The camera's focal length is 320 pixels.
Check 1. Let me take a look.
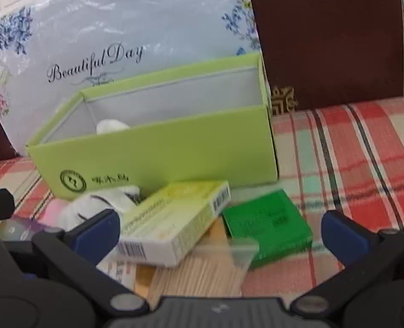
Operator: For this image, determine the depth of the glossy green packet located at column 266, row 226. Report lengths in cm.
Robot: 25.4 cm.
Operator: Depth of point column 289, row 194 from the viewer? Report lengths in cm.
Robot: 30.0 cm.
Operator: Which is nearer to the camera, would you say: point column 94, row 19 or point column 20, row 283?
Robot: Point column 20, row 283.
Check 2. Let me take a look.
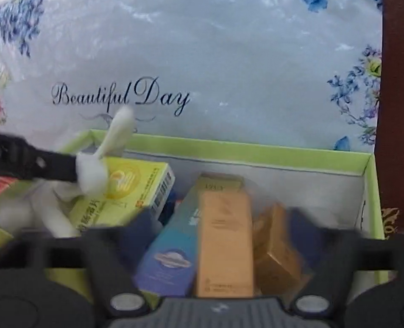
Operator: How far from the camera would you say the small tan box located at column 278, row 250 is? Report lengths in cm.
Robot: 19.3 cm.
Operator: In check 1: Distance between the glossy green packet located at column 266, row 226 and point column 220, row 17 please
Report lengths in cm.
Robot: 26.8 cm.
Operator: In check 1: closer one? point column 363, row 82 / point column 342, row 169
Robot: Point column 342, row 169.
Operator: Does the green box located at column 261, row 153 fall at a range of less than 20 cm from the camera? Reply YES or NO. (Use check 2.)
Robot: NO.
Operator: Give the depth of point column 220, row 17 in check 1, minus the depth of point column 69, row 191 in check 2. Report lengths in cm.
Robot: 15.1 cm.
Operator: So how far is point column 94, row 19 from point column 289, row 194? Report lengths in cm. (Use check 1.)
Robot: 34.2 cm.
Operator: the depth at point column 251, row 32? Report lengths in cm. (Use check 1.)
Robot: 37.8 cm.
